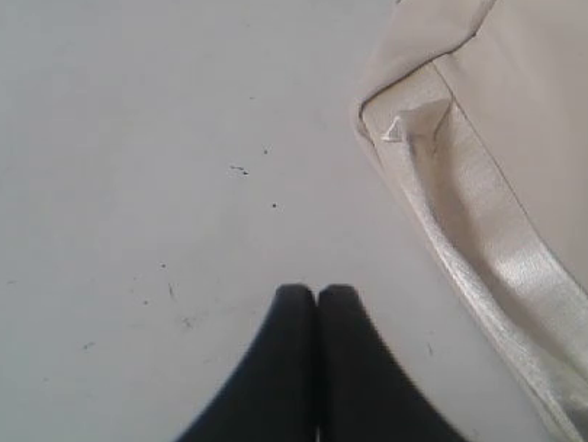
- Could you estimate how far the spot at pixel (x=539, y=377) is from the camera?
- It's 22.8 cm away.
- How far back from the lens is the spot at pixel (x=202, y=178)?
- The spot at pixel (x=202, y=178) sits about 32.1 cm away.
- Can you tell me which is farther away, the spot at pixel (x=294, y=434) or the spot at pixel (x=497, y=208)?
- The spot at pixel (x=497, y=208).
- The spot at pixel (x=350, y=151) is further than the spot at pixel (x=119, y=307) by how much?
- I'd say 5.0 cm.
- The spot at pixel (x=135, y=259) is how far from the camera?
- The spot at pixel (x=135, y=259) sits about 29.3 cm away.
